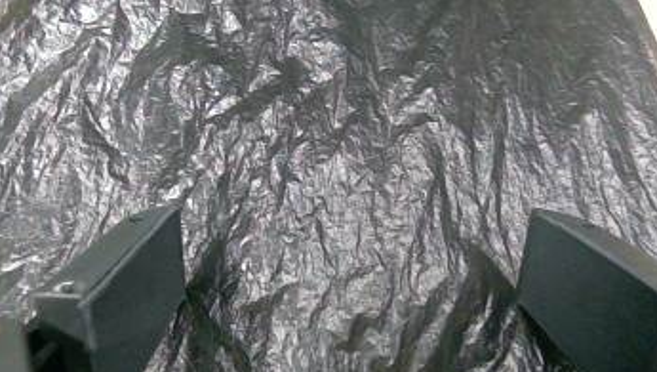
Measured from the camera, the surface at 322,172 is 4.8 inches away.
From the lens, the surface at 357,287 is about 4.2 inches away.
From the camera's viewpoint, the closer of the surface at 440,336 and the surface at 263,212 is the surface at 440,336.
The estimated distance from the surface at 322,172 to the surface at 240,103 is 1.4 inches.
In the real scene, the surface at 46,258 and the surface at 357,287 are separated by 2.9 inches, point to point.
